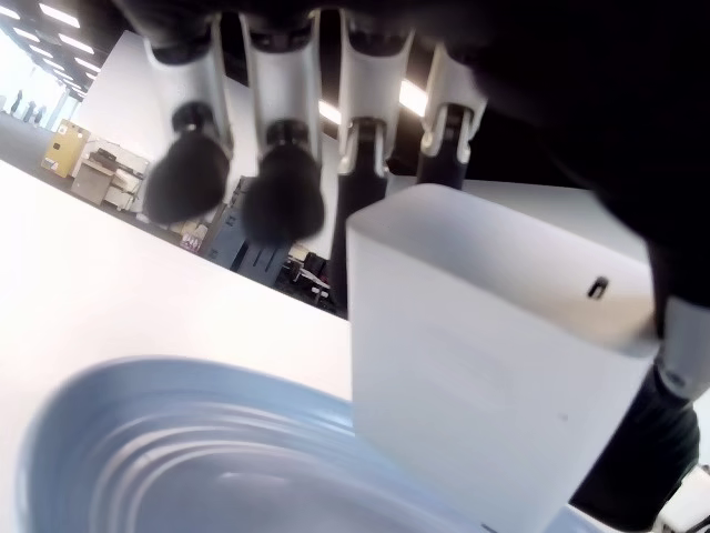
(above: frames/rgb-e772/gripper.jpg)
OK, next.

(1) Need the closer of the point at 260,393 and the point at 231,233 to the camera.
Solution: point at 260,393
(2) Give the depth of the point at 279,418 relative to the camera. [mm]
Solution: 170
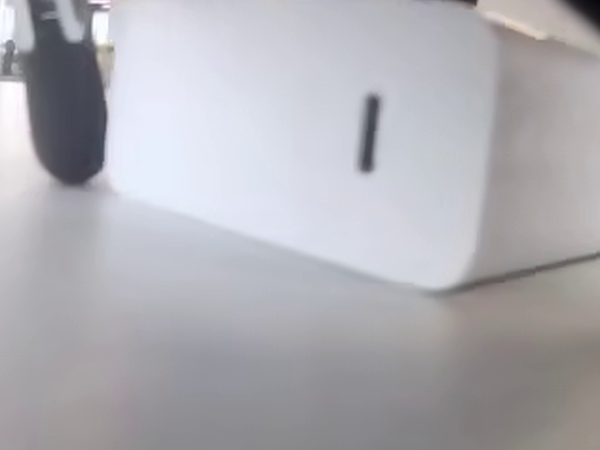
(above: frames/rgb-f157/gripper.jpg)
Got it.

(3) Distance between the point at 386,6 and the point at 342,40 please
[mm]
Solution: 9
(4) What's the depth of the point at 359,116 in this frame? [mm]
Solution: 116
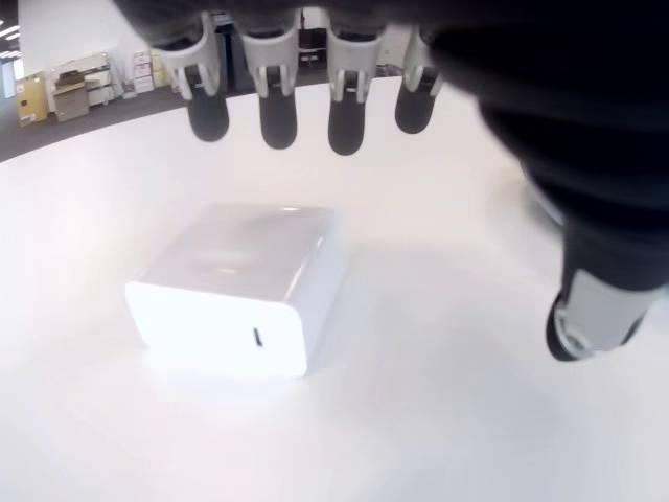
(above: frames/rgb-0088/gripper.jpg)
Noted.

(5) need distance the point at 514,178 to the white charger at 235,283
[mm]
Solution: 259
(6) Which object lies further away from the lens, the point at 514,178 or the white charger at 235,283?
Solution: point at 514,178
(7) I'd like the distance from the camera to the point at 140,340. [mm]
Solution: 175
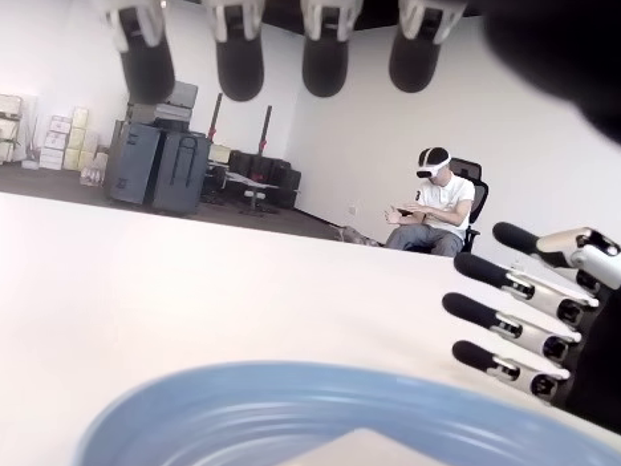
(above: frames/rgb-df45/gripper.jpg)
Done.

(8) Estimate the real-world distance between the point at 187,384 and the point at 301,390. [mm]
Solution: 51
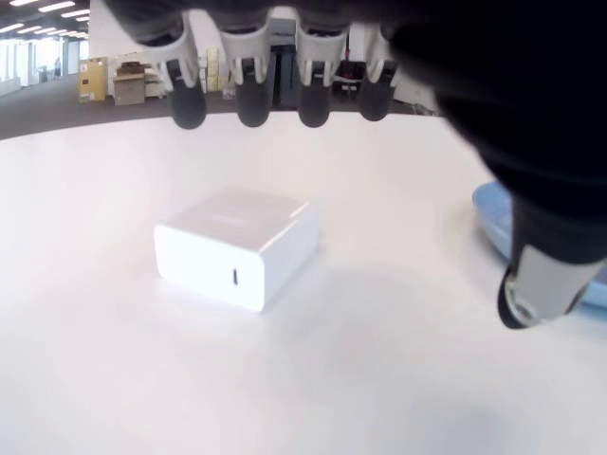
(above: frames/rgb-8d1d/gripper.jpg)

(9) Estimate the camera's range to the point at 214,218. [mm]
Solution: 221
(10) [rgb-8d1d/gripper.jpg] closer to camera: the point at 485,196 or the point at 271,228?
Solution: point at 271,228
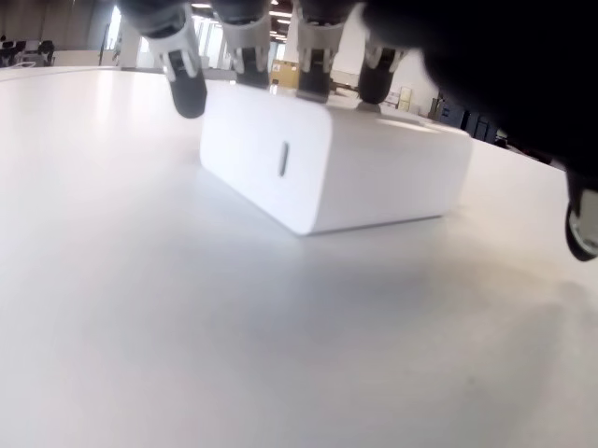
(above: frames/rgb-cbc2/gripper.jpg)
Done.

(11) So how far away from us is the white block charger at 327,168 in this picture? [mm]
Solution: 105
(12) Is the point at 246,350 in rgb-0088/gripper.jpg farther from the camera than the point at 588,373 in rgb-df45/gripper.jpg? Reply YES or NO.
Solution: NO
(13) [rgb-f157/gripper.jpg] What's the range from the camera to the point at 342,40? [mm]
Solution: 115
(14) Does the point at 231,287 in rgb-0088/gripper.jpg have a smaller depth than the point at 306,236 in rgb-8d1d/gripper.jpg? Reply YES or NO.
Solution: YES
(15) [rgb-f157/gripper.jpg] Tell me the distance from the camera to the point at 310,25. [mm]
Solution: 117
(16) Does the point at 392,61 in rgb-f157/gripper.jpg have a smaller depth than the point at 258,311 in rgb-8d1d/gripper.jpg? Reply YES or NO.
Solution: YES
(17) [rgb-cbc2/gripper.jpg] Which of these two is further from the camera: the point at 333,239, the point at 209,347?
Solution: point at 333,239
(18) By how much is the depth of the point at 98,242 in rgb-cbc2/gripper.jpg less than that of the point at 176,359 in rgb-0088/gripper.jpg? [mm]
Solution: 77
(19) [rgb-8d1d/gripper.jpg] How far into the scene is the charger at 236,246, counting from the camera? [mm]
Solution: 193
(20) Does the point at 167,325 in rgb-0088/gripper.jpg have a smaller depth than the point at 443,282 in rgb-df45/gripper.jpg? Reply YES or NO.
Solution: YES
